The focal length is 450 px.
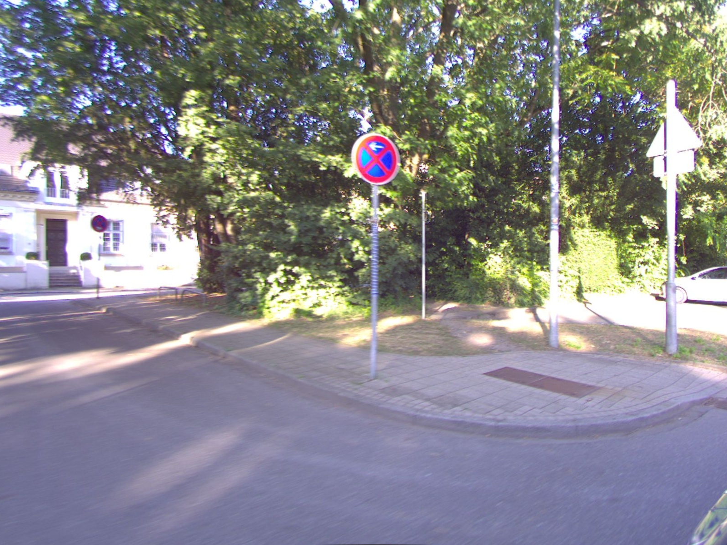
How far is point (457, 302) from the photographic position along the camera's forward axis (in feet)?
46.9

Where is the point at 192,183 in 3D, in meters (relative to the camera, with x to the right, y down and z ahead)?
(-4.46, -2.23, 11.88)

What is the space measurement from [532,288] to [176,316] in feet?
34.2

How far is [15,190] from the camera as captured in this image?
25.6m

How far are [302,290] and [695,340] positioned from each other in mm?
8163

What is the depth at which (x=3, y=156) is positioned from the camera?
27.8 meters

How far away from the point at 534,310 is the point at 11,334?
1249 centimetres

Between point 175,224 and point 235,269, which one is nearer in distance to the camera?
point 235,269

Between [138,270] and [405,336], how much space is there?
23.6 m

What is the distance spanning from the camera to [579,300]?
15.3 meters

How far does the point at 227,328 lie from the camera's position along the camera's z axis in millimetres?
8993

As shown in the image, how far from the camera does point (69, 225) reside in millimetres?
28325

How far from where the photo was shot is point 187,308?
12103 mm

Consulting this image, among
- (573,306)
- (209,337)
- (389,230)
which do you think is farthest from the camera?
(573,306)

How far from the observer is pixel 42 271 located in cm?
2429

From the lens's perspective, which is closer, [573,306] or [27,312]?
[27,312]

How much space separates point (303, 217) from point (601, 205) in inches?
468

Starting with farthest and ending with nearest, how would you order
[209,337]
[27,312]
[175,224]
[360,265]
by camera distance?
[175,224], [27,312], [360,265], [209,337]

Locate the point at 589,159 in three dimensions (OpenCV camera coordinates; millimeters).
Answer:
(8869, -4259, 17386)

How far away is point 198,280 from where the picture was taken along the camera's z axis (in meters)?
18.6

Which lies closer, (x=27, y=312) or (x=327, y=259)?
(x=327, y=259)

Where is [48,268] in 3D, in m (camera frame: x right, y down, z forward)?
(-18.48, -0.23, 27.06)

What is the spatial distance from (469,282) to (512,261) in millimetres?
1528
